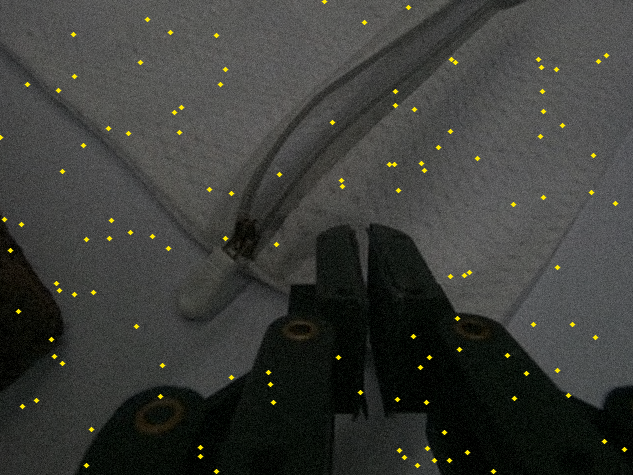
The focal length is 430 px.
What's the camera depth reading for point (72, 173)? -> 14.3 cm
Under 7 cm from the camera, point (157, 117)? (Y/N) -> N
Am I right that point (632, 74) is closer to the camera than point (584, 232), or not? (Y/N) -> N
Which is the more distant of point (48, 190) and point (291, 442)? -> point (48, 190)
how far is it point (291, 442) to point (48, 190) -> 12.8 cm
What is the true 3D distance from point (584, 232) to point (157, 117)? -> 15.1 cm
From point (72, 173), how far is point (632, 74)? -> 22.1 cm
